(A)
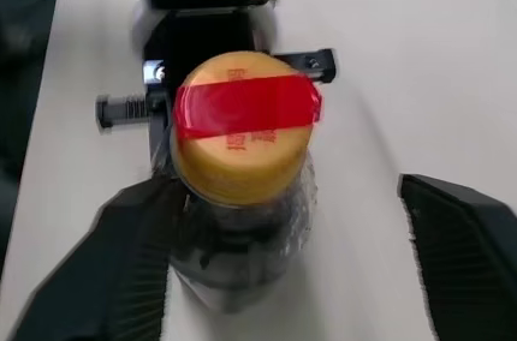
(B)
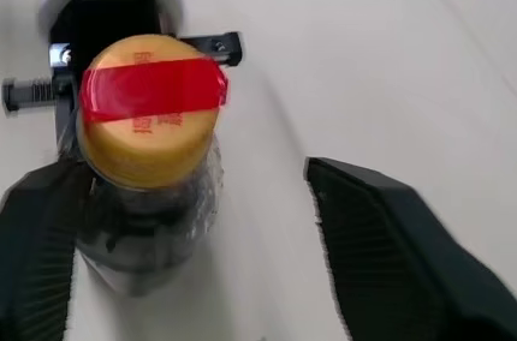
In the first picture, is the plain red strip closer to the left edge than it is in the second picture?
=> no
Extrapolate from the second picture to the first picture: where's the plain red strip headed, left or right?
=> right
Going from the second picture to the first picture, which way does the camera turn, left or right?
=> left
